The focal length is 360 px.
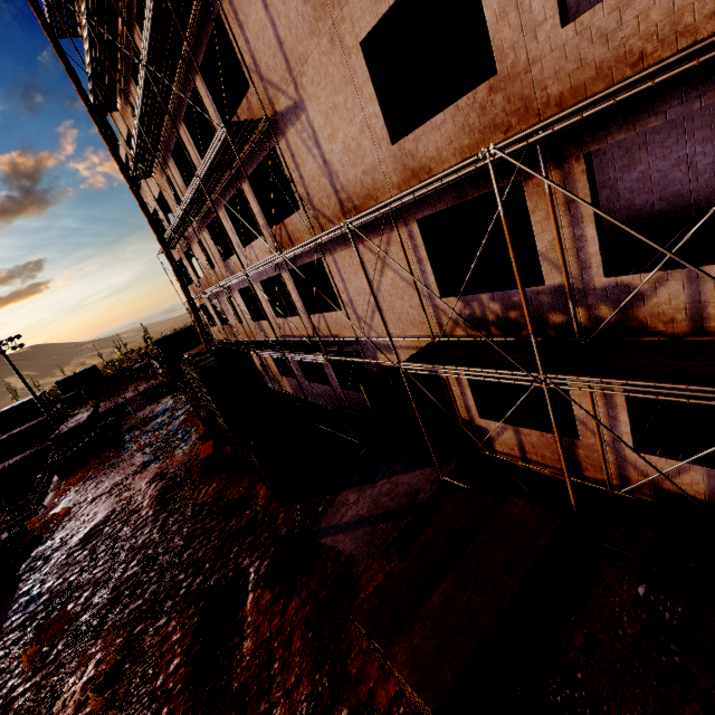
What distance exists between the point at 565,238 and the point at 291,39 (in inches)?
349

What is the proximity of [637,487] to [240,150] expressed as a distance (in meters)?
16.0

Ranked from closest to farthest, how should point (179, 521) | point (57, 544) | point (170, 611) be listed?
point (170, 611)
point (179, 521)
point (57, 544)

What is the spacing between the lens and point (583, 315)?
7230mm

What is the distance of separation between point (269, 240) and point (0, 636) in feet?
58.5

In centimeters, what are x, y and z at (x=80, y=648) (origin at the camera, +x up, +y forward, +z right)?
(-879, 1080, -835)

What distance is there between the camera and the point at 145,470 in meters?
22.0

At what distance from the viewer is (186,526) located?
1462 cm

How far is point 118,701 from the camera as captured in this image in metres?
8.73

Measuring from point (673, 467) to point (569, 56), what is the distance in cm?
767

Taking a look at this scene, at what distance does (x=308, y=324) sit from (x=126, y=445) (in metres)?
22.2

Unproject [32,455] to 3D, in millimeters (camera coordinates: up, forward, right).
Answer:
(-10912, 39906, -36227)

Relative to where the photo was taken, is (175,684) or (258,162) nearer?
(175,684)

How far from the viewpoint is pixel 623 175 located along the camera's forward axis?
39.4 ft

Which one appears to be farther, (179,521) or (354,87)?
(179,521)

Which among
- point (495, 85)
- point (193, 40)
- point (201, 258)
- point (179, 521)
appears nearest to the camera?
point (495, 85)

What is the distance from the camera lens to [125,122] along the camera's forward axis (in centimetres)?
2253

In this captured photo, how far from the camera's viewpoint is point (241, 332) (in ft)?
85.8

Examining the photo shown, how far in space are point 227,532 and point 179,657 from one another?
14.2 feet

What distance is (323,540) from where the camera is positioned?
36.2ft

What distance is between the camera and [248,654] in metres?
8.72

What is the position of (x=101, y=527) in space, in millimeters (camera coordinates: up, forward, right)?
(-8198, 17203, -12338)

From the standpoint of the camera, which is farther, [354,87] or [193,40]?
[193,40]
